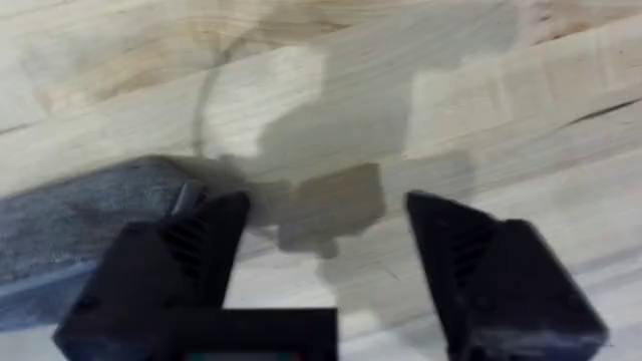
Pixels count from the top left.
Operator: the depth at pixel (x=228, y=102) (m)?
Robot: 0.245 m
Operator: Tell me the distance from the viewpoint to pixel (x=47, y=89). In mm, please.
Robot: 239 mm
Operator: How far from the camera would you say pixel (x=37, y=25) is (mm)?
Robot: 230 mm
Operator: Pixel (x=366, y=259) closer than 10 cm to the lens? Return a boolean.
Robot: False
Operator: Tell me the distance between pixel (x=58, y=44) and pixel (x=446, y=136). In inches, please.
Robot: 10.3 in
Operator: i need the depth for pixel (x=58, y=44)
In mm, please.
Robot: 233 mm
